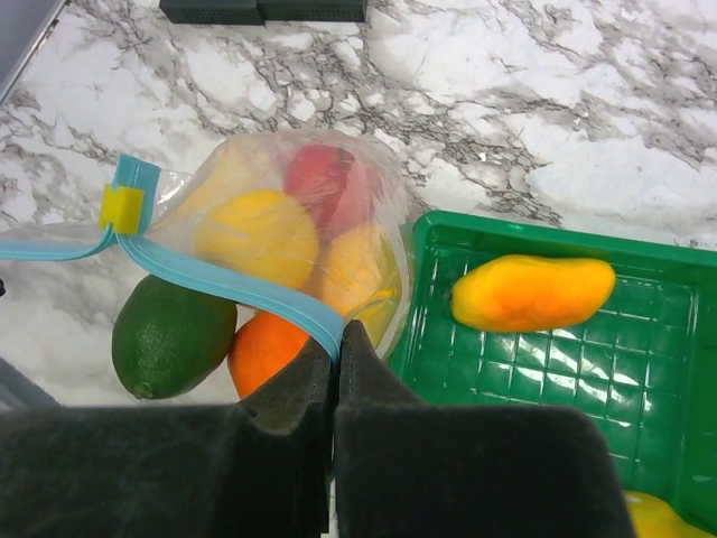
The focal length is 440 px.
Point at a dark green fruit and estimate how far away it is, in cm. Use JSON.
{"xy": [173, 335], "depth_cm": 22.5}
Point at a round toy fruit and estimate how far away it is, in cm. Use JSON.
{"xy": [267, 342], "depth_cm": 24.6}
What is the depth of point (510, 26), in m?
0.398
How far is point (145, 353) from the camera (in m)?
0.222
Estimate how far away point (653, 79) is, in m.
0.376
